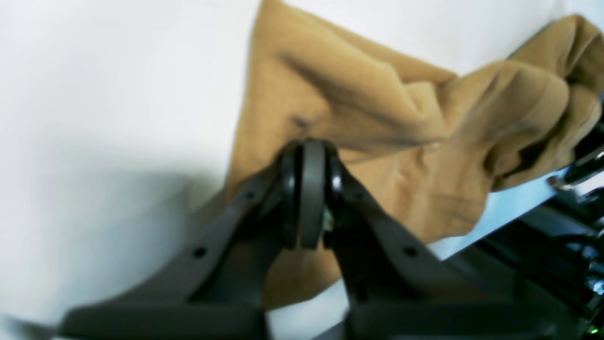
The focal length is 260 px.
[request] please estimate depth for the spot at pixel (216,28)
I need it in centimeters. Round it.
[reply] 10 centimeters
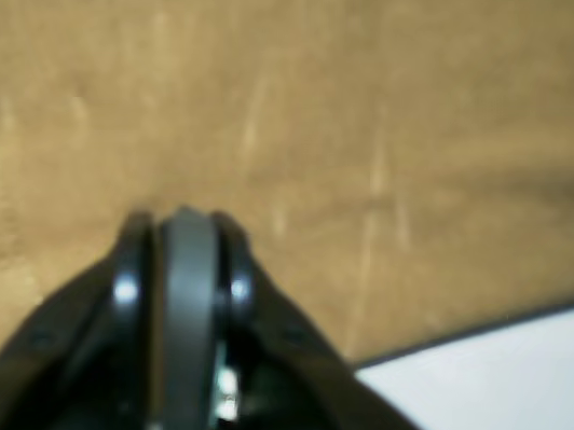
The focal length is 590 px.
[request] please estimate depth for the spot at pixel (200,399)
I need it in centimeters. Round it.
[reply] 9 centimeters
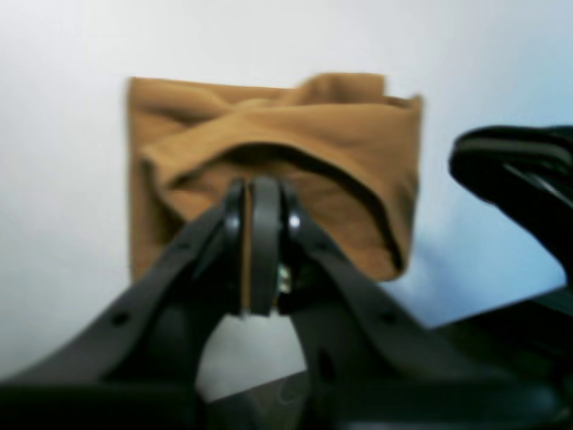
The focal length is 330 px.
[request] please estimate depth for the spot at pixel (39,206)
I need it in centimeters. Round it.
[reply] 17 centimeters
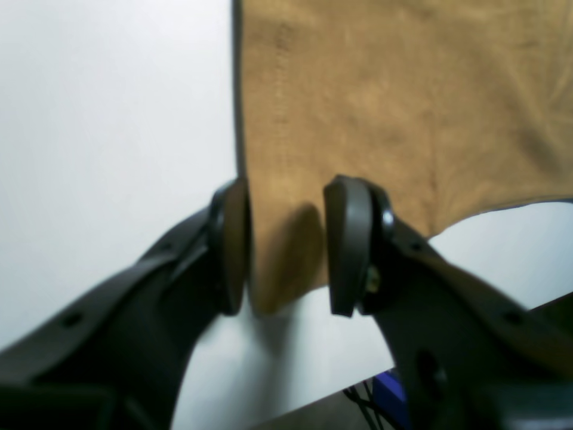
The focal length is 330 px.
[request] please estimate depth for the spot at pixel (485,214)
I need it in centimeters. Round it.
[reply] 19 centimeters
